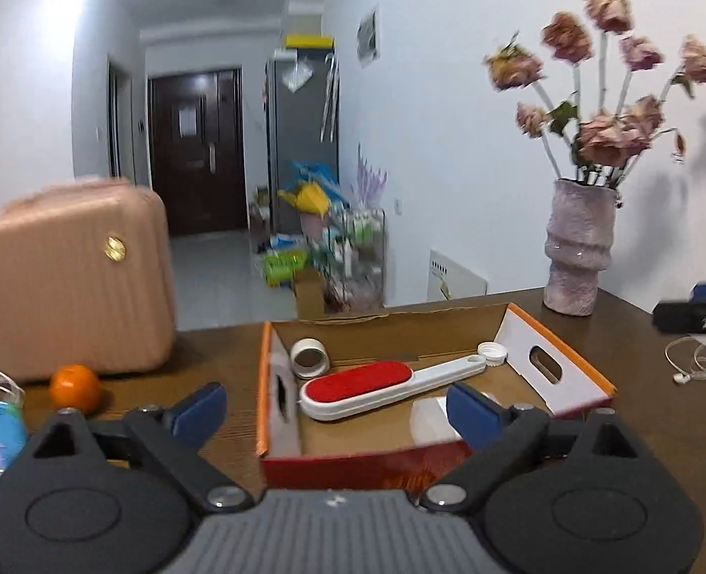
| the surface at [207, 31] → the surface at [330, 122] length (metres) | 2.3 |
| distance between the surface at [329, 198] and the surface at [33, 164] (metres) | 2.2 |
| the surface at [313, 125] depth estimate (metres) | 2.8 |
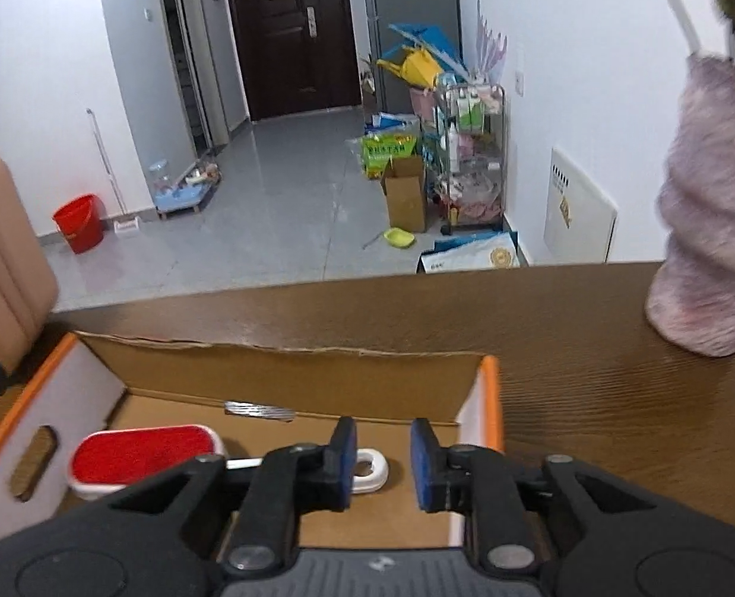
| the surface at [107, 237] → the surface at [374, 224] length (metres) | 1.8 |
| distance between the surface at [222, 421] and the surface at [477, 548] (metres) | 0.3 |
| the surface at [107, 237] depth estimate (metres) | 2.6 |
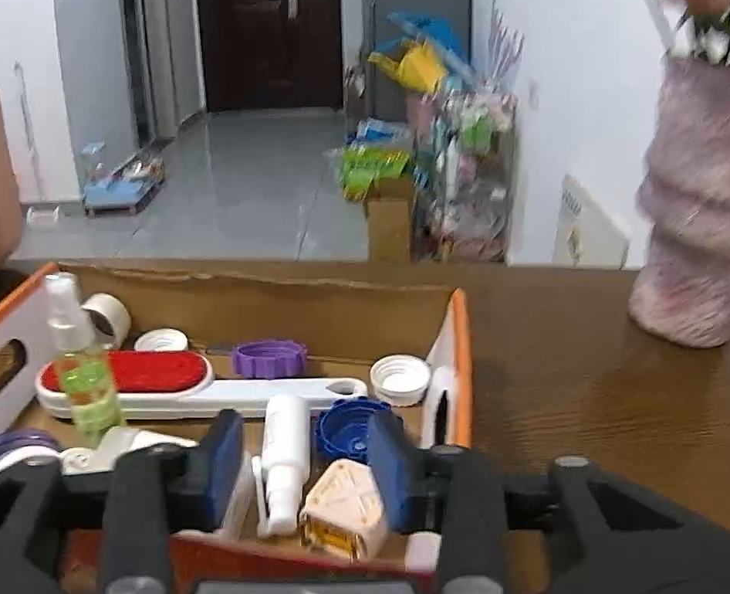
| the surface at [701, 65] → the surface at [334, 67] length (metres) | 4.4 |
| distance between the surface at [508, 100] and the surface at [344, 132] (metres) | 2.3 |
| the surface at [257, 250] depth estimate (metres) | 2.3 |
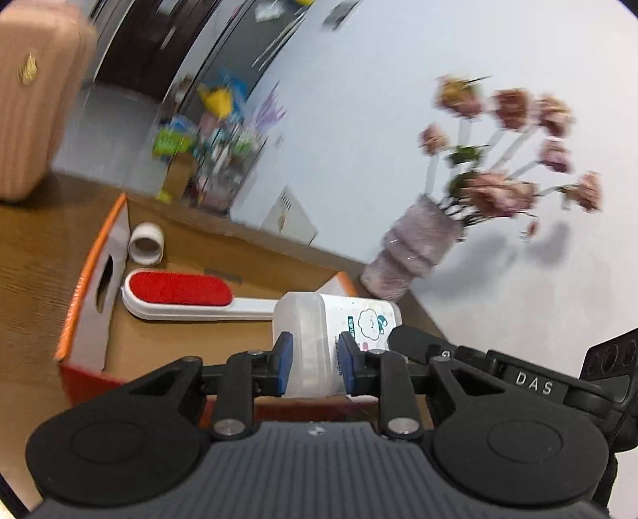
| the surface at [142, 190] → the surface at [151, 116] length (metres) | 1.9 |
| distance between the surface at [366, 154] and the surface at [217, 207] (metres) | 1.3 |
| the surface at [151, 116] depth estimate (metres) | 2.9 |
